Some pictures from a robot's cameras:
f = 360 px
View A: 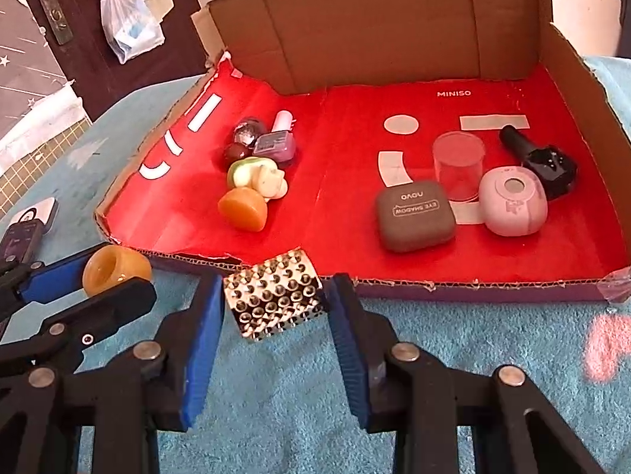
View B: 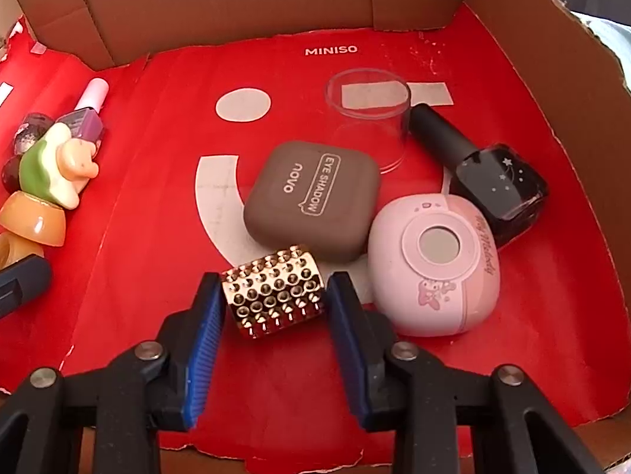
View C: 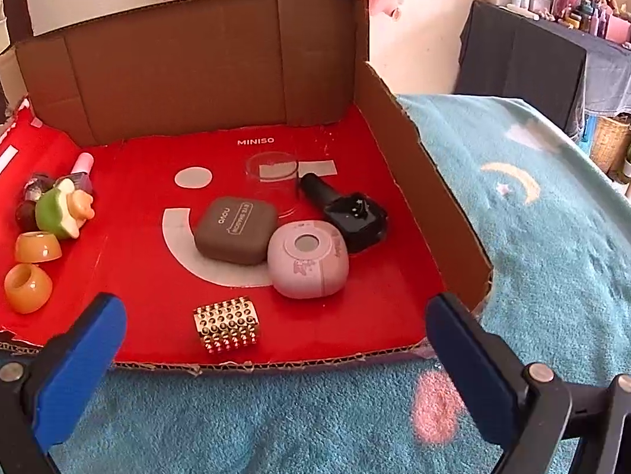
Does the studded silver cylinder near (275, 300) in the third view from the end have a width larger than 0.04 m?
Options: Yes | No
No
